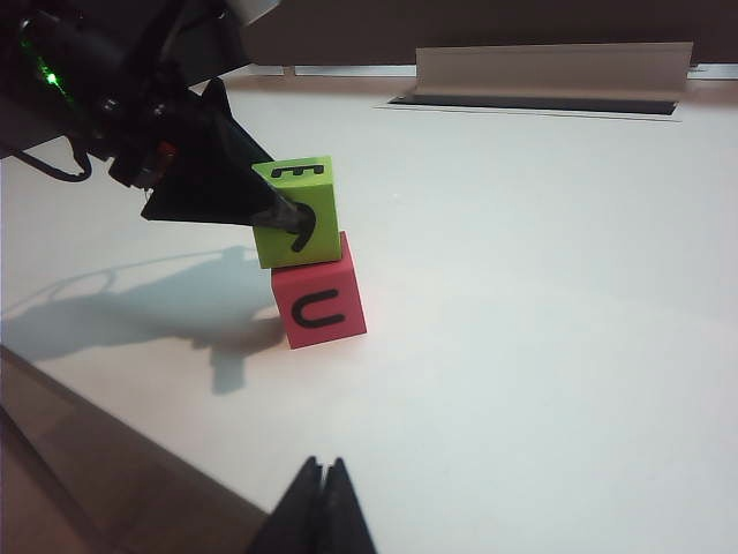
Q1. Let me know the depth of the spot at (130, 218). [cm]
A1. About 55.3 cm

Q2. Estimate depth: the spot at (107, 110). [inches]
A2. About 9.4 in

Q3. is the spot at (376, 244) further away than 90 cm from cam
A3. No

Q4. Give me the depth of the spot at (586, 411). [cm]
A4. About 26.2 cm

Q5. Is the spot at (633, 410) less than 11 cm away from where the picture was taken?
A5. No

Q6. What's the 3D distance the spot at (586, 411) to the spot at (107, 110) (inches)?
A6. About 10.6 in

